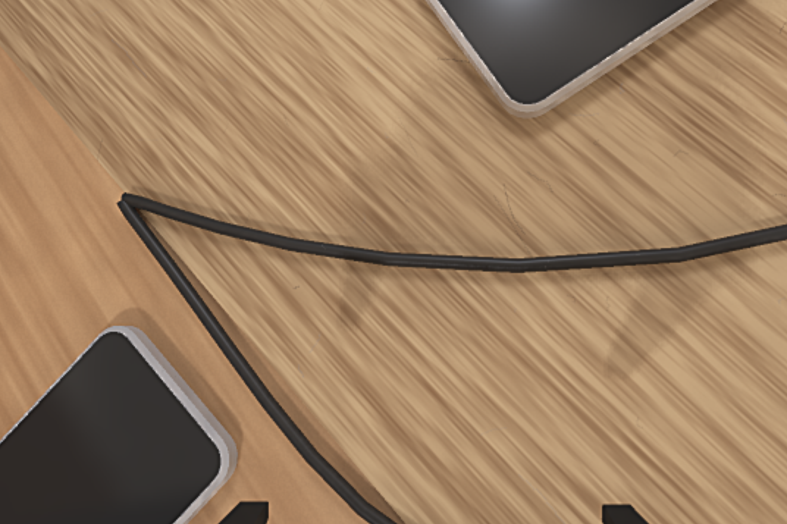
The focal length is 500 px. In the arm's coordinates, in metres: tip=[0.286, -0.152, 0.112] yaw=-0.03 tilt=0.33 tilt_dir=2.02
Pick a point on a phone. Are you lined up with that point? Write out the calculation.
Phone: at (93, 479)
Going straight down, the gripper lands at: (454, 467)
Offset right in the picture: about -0.122 m
Offset up in the picture: about -0.008 m
Picture right, in the arm's axes = (cos(yaw), sin(yaw)) = (cos(-0.03), sin(-0.03)) = (1.000, -0.030)
Picture up, in the arm's axes = (-sin(yaw), cos(yaw)) = (0.030, 1.000)
Move = offset right * picture right + offset up * picture up = -0.122 * (1.000, -0.030) + (-0.008) * (0.030, 1.000) = (-0.122, -0.004) m
Goal = tip + move = (0.286, -0.152) + (-0.122, -0.004) = (0.164, -0.156) m
Distance to move = sqrt((-0.122)^2 + (-0.004)^2) = 0.122 m
Lined up (within 0.02 m)? 0.122 >= 0.02, so no
